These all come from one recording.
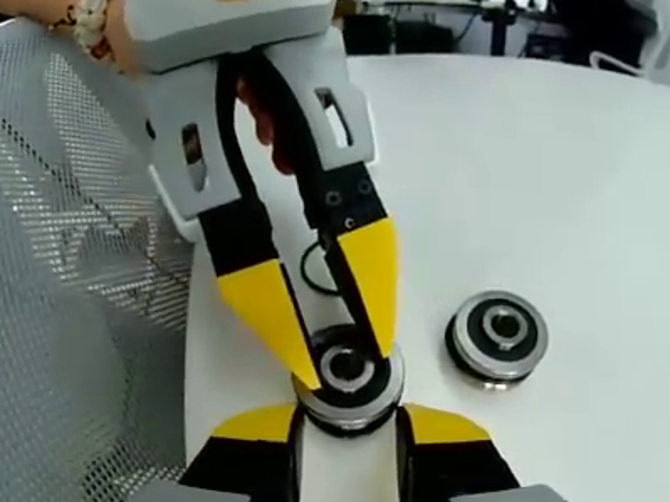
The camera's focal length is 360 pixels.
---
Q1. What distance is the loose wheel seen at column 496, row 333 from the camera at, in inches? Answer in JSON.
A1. {"answer_in": 5.0}

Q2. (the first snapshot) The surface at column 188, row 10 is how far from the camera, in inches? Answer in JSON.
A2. {"answer_in": 3.3}

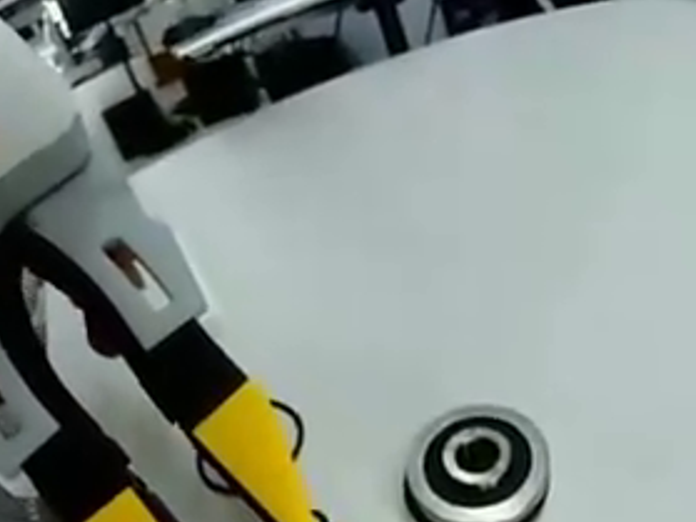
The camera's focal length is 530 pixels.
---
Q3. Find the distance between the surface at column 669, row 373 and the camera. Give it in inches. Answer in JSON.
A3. {"answer_in": 6.4}

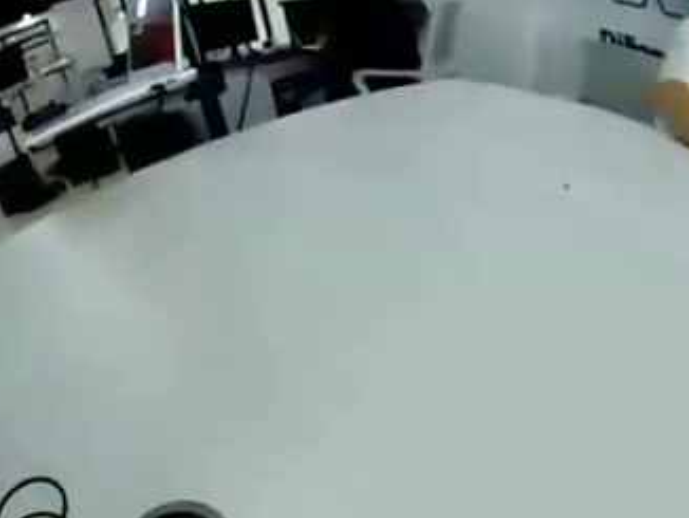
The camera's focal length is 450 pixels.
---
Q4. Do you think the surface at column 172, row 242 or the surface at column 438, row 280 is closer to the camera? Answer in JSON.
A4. {"answer": "surface at column 438, row 280"}

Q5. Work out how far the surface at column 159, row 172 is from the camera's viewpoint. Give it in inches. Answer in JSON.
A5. {"answer_in": 21.2}

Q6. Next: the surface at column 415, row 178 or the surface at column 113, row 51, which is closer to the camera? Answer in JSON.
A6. {"answer": "surface at column 415, row 178"}

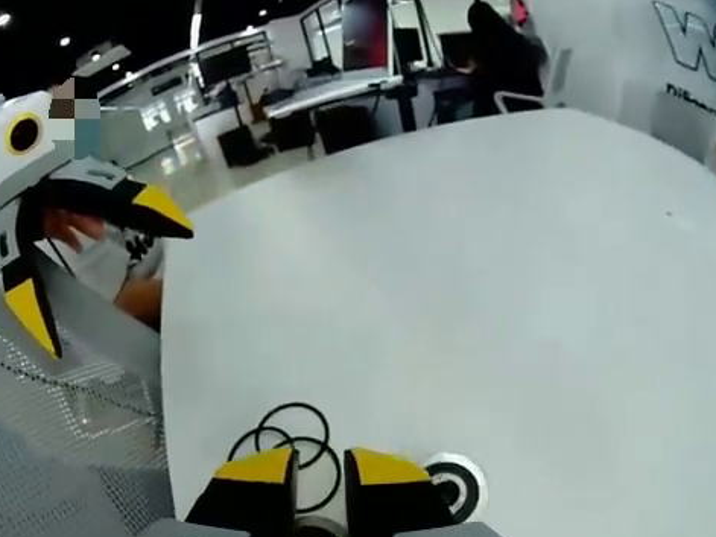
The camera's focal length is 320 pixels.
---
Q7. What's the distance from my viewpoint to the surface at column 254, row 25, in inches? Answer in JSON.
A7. {"answer_in": 155.4}

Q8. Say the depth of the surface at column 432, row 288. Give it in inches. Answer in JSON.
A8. {"answer_in": 9.4}

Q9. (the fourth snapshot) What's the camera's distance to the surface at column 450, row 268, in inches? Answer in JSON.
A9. {"answer_in": 9.9}

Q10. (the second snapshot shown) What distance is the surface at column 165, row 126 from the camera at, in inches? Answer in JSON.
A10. {"answer_in": 134.1}

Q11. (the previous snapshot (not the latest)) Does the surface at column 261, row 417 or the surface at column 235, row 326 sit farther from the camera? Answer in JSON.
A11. {"answer": "surface at column 235, row 326"}

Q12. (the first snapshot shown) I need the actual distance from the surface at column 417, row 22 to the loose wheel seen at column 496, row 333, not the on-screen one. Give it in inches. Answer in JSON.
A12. {"answer_in": 100.9}

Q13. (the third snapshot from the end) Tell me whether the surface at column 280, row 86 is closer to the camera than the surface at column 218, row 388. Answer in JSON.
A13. {"answer": false}

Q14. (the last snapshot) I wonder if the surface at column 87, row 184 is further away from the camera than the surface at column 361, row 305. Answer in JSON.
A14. {"answer": false}

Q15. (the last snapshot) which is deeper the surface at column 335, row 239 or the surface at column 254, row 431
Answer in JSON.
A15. {"answer": "surface at column 335, row 239"}

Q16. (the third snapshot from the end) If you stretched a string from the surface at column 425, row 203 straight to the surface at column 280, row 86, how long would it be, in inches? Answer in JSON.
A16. {"answer_in": 90.7}

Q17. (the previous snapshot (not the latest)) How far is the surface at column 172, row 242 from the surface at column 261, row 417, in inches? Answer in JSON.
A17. {"answer_in": 8.3}

